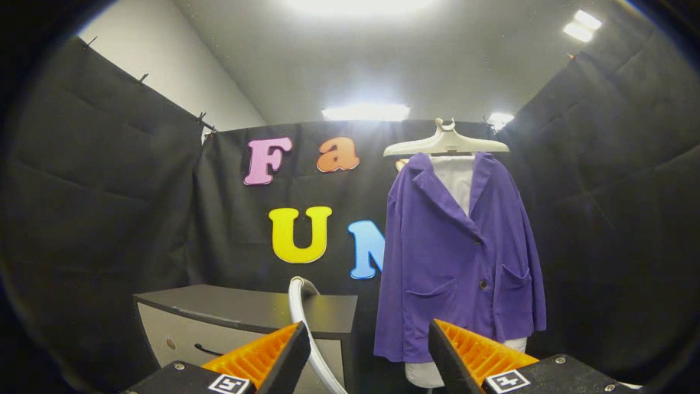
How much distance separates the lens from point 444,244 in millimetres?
560

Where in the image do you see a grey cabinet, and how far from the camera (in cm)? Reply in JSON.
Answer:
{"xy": [252, 315], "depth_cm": 40.5}

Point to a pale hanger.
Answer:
[445, 143]

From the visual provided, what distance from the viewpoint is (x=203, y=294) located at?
541mm

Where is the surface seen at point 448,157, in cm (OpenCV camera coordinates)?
(27.4, -13.3, 66.0)

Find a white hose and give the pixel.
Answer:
(333,385)

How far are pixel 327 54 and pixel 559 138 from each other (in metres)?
2.240

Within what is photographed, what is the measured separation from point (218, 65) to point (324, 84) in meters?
1.274

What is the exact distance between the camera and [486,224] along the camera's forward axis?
21.82 inches

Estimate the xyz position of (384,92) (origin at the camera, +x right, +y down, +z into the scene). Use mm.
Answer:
(411, -1520, 2909)

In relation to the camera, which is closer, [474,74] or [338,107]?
[474,74]

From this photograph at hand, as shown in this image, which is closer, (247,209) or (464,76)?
(247,209)

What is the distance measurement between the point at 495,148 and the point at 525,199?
2.039 ft

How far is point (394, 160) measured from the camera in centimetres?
73.7

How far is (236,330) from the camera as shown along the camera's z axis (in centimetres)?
34.0

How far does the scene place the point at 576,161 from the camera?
683 mm

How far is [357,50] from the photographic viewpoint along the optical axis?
211.5cm

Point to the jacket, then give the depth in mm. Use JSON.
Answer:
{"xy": [458, 262], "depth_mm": 538}

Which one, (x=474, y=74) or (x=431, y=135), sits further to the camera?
(x=474, y=74)

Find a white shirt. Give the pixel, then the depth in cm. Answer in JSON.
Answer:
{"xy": [457, 180], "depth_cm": 62.8}

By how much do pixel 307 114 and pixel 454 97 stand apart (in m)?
2.029

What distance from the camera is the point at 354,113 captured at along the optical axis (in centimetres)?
331.0
